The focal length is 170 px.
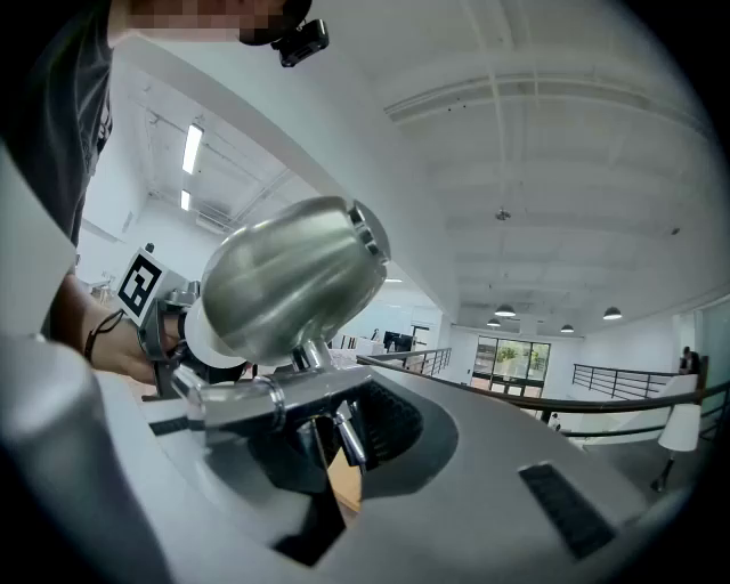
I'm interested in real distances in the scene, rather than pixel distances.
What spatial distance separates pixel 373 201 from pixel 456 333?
7443 millimetres

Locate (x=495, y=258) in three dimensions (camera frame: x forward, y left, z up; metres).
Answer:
(3.803, -3.394, 0.753)

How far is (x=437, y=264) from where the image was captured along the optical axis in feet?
10.55

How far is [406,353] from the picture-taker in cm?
250.5

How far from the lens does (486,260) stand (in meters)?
4.04

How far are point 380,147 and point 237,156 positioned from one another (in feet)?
8.46

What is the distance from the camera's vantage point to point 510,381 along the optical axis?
545.5 centimetres

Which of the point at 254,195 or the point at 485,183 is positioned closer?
the point at 485,183

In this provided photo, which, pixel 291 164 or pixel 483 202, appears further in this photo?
pixel 483 202

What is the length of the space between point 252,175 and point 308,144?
2.76 metres

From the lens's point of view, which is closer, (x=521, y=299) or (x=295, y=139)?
(x=295, y=139)

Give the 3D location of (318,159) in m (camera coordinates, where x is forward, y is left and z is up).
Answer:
(0.918, 0.290, 0.809)

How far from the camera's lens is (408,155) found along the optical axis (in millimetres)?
1835

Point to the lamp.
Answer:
(681, 428)

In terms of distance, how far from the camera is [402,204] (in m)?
1.80

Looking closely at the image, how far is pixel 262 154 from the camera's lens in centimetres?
208.9

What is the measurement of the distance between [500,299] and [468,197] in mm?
5331

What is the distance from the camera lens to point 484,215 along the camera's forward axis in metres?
2.70
